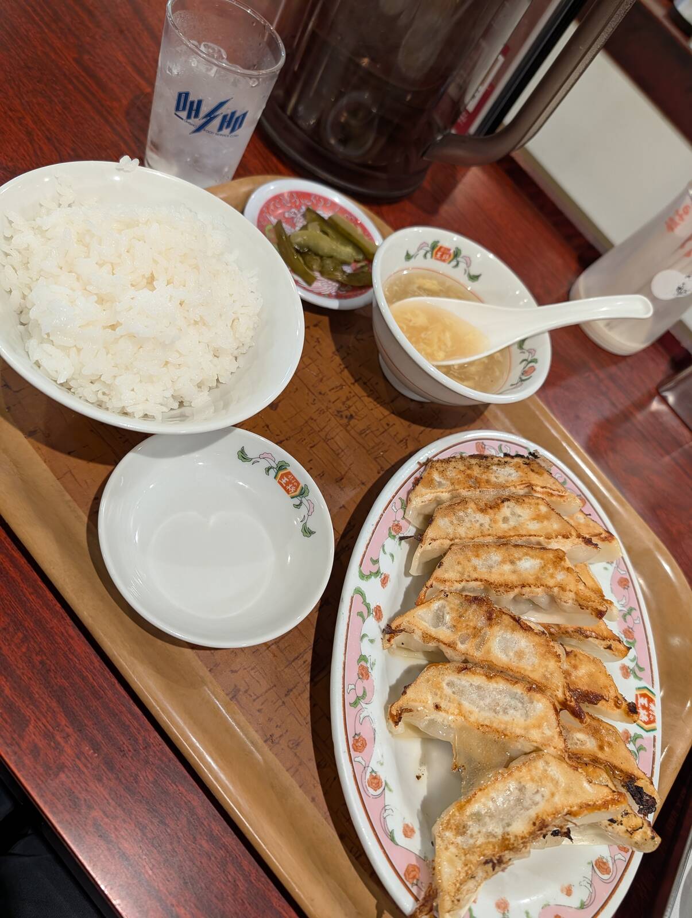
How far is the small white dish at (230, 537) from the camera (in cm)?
27.0
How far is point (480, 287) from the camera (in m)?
0.341
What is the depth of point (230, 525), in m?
0.255
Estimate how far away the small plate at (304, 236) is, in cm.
37.8
